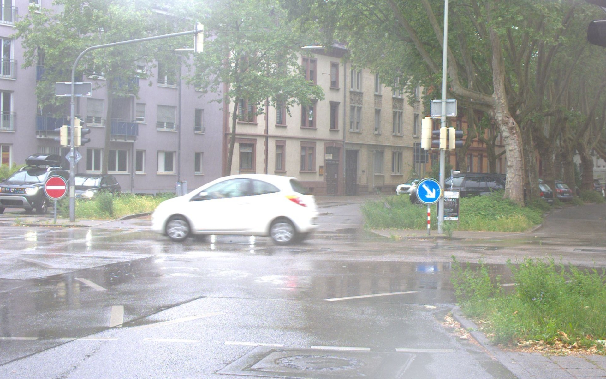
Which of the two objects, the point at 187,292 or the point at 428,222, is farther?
the point at 428,222

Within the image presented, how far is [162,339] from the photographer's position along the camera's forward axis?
9465 millimetres

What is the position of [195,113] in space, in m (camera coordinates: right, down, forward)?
(-6.79, -4.60, 69.56)

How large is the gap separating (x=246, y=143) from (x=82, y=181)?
137 ft

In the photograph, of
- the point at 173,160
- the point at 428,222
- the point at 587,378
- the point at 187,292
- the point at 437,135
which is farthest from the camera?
the point at 173,160

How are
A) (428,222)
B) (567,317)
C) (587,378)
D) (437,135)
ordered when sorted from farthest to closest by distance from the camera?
(428,222) > (437,135) > (567,317) > (587,378)

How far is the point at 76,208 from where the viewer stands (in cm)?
3006

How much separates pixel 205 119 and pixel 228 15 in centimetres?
777

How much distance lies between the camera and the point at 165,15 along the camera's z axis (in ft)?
183

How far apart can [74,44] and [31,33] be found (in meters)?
2.62

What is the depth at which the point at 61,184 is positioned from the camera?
29.9m

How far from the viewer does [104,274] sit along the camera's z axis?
3004cm

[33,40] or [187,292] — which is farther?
[33,40]

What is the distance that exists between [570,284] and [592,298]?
0.27 m

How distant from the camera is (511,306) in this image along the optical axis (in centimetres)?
1087

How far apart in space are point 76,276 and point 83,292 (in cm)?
49

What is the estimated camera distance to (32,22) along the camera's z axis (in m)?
51.7

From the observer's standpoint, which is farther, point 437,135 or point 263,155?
point 263,155

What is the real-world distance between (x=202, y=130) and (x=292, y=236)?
4804 centimetres

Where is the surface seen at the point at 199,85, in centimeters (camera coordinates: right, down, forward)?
(-653, -639, 6970)

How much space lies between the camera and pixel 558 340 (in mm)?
9410

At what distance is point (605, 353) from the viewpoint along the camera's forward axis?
9.14 m

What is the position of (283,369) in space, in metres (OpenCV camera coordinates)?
(-0.13, 1.39, 8.23)
